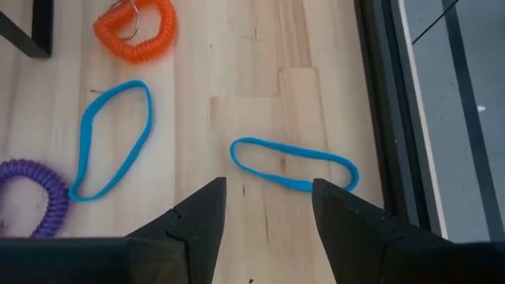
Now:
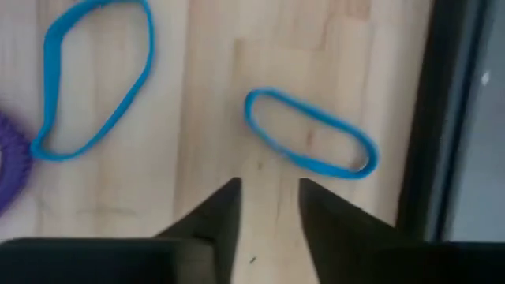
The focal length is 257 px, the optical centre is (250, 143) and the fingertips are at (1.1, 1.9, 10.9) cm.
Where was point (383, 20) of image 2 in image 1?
[324, 64]
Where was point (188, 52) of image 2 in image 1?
[177, 112]
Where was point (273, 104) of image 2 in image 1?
[248, 143]
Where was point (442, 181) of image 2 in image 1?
[412, 188]
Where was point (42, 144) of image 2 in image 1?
[76, 190]
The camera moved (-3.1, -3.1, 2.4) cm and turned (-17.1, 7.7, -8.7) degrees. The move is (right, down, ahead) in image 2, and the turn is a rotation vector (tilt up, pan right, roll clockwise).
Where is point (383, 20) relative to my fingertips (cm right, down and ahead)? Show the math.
Same point in image 1: (324, 64)
Lens distortion: small
Corrected for the turn = (324, 64) rotated by (17.1, -7.7, 8.7) degrees = (314, -15)
Parallax in x = 314 - 383 = -69 px
Pixels from centre = 314 - 250 = 64 px
Depth = (focal length × move right - pixels from centre × move ahead) / parallax = (257 × (-3.1) - 64 × 2.4) / (-69) = (-796.7 - 153.6) / (-69) = -950.3 / (-69) = 13.8 cm
Right of the camera ≈ 7.3 cm
Down from the camera ≈ -6.7 cm
From the fingertips = (right, down, depth) - fingertips = (7.3, -6.7, 13.8) - (1.1, 1.9, 10.9) = (6.2, -8.6, 2.9) cm
Between the fingers? no
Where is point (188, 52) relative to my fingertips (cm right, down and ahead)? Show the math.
Same point in image 1: (177, 112)
Lens distortion: small
Corrected for the turn = (177, 112) rotated by (17.1, -7.7, 8.7) degrees = (141, 9)
Parallax in x = 141 - 188 = -47 px
Pixels from centre = 141 - 250 = -109 px
Depth = (focal length × move right - pixels from centre × move ahead) / parallax = (257 × (-3.1) - (-109) × 2.4) / (-47) = (-796.7 - (-261.6)) / (-47) = -535.1 / (-47) = 11.4 cm
Right of the camera = (x - centre x) × depth / focal length = (188 - 250) × 11.4 / 257 = -2.8 cm
Down from the camera = (y - centre y) × depth / focal length = (52 - 143) × 11.4 / 257 = -4.0 cm
From the fingertips = (right, down, depth) - fingertips = (-2.8, -4.0, 11.4) - (1.1, 1.9, 10.9) = (-3.9, -5.9, 0.5) cm
Between the fingers? no
